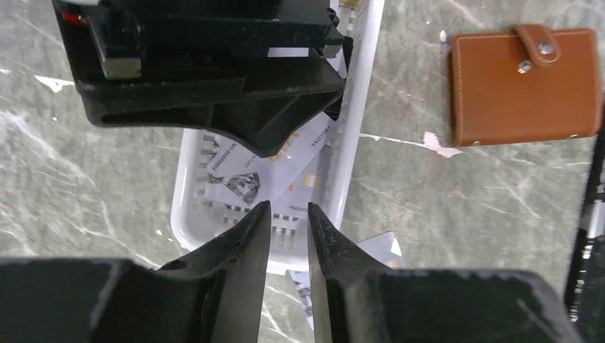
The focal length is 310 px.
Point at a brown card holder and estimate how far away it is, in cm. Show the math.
Pixel: (526, 71)
Opposite edges: (522, 24), (528, 141)
Size in pixels = √((528 − 522)² + (141 − 24)²) = 117 px
Actual size ≈ 8.3 cm
Depth = focal length × actual size / size in pixels = 310 × 8.3 / 117 = 22.0 cm
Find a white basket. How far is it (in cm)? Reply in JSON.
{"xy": [202, 218], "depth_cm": 23.5}
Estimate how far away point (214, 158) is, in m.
0.223
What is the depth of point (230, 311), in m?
0.069
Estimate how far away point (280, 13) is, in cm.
10.5
